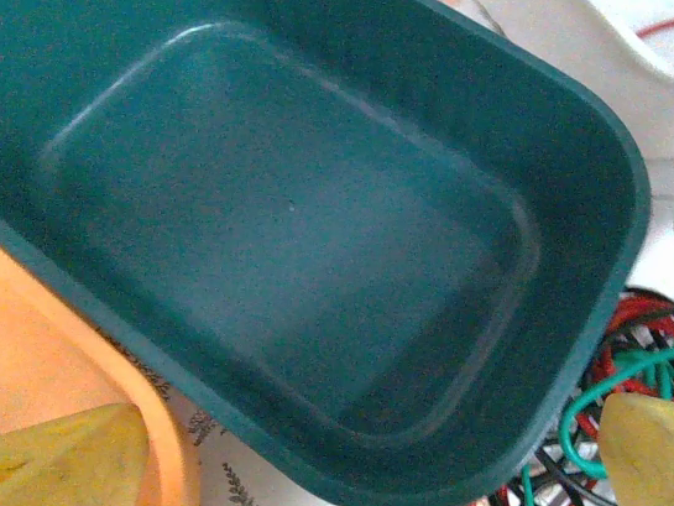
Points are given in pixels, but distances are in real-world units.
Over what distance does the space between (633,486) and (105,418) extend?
9.3cm

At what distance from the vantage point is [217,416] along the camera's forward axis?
13.0 cm

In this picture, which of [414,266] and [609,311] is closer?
[609,311]

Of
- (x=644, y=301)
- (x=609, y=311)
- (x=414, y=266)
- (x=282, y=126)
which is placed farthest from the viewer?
(x=282, y=126)

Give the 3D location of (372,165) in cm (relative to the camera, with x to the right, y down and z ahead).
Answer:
(1.7, -4.2, 22.8)

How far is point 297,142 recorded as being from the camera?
0.762 ft

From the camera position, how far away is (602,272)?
5.91 inches

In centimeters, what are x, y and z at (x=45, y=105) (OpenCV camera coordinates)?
(-13.2, -6.7, 22.2)

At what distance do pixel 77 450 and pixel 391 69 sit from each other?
0.191m

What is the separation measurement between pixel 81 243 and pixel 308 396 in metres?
0.118

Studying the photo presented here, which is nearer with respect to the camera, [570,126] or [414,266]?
[570,126]

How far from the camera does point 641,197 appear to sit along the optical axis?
0.153 metres

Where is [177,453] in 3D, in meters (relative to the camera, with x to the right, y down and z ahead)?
(-0.041, 0.051, 0.126)

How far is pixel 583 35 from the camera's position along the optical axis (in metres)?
0.202

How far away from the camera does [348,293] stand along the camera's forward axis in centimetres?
20.6

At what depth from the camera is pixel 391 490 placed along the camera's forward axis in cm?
12.8

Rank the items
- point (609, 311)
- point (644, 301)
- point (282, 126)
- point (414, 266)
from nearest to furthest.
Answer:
1. point (609, 311)
2. point (644, 301)
3. point (414, 266)
4. point (282, 126)

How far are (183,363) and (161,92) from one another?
6.24 inches

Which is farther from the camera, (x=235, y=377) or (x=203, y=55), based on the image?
(x=203, y=55)

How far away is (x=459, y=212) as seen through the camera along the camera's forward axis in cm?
22.1

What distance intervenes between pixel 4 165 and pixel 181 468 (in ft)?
0.528

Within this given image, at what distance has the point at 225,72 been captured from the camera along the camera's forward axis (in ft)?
0.811

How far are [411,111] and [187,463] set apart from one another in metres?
0.174
